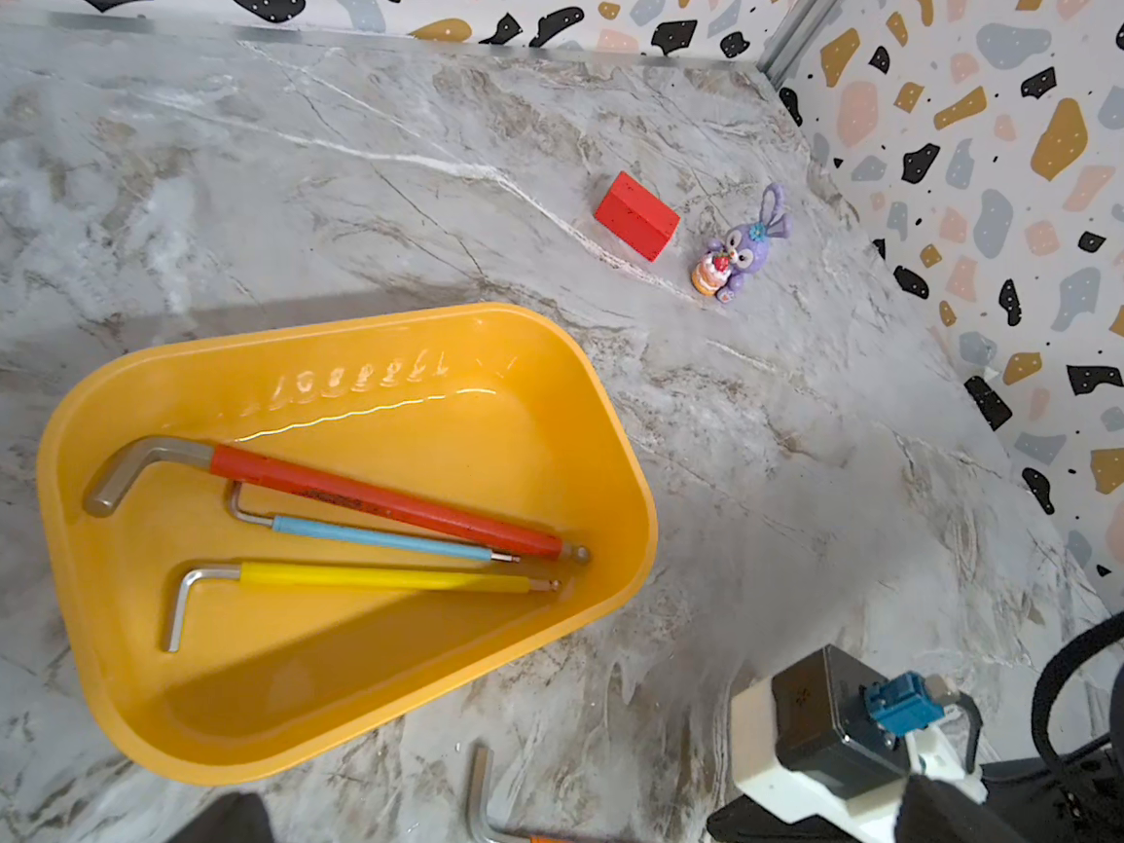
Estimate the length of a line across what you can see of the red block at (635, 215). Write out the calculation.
Real span ≈ 5.7 cm
Opposite edges: (607, 193), (669, 241)
Span in the image = √((669 − 607)² + (241 − 193)²) = 78 px
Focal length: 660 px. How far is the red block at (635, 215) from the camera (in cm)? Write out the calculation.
Distance from the camera = focal length × real span ÷ span in the image = 660 × 5.7 ÷ 78 = 48.2 cm
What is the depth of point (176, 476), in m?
0.302
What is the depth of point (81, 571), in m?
0.228
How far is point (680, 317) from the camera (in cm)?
50.1
